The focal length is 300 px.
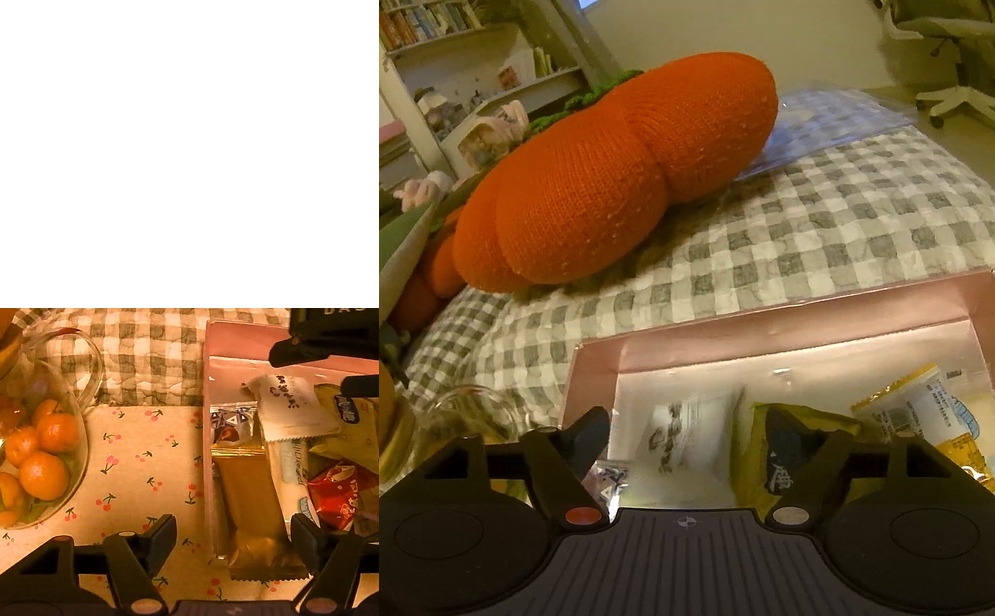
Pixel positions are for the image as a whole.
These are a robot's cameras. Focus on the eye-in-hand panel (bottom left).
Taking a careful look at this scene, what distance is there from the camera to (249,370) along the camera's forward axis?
266 millimetres

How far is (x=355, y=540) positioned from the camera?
8.6cm

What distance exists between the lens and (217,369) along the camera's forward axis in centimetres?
26.5

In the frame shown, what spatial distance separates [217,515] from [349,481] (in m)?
0.10

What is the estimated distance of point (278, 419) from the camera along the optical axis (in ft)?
0.69

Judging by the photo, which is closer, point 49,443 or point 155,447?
point 49,443

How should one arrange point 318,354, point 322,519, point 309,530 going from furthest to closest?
point 322,519, point 318,354, point 309,530

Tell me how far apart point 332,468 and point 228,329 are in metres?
0.15

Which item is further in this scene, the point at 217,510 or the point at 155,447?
the point at 155,447

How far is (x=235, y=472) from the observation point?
188mm

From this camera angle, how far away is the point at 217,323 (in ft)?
0.77

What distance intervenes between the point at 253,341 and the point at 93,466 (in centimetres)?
18.3

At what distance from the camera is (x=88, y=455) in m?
0.25

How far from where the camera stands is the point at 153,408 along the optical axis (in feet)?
0.93

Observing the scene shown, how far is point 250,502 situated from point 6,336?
186 millimetres

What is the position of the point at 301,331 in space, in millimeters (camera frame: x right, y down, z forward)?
(53, -63, 126)

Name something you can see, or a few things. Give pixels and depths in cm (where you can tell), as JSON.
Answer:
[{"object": "glass jar", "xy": [17, 451]}, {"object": "pink box", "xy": [231, 338], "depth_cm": 25.3}, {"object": "gold wrapper", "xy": [256, 498], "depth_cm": 17.3}, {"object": "checked bed cover", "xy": [140, 338], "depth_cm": 26.5}, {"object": "cherry-print desk", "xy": [140, 466], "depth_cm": 24.6}]

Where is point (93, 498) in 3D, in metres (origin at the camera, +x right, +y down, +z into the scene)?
(-0.078, 0.029, 0.229)
